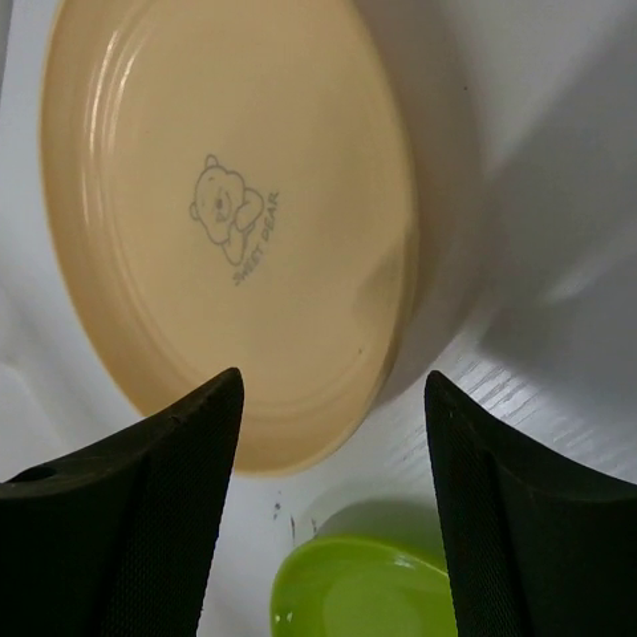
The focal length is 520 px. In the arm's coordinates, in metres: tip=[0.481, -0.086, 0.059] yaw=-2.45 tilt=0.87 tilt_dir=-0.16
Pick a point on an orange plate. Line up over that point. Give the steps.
Orange plate: pixel (230, 185)
Spot straight below the gripper: (388, 356)
Error right in the image ~ -0.078 m
Error up in the image ~ 0.053 m
Image right, in the arm's axes = (cos(yaw), sin(yaw)) = (cos(-2.45), sin(-2.45)) = (-0.770, -0.638)
Image up, in the arm's axes = (-sin(yaw), cos(yaw)) = (0.638, -0.770)
Move = error right * image right + error up * image up = -0.078 * (-0.770, -0.638) + 0.053 * (0.638, -0.770) = (0.094, 0.009) m
Goal = tip + move = (0.481, -0.086) + (0.094, 0.009) = (0.575, -0.077) m
Length of the move = sqrt(0.094**2 + 0.009**2) = 0.094 m
Lined up before the move (within 0.02 m)? 0.094 >= 0.02, so no
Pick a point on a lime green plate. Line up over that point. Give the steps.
Lime green plate: pixel (345, 584)
Spot straight below the gripper: (388, 356)
Error right in the image ~ -0.023 m
Error up in the image ~ -0.107 m
Image right, in the arm's axes = (cos(yaw), sin(yaw)) = (cos(-2.45), sin(-2.45)) = (-0.770, -0.638)
Image up, in the arm's axes = (-sin(yaw), cos(yaw)) = (0.638, -0.770)
Move = error right * image right + error up * image up = -0.023 * (-0.770, -0.638) + (-0.107) * (0.638, -0.770) = (-0.051, 0.097) m
Goal = tip + move = (0.481, -0.086) + (-0.051, 0.097) = (0.430, 0.011) m
Length of the move = sqrt((-0.051)**2 + 0.097**2) = 0.110 m
Lined up before the move (within 0.02 m)? 0.110 >= 0.02, so no
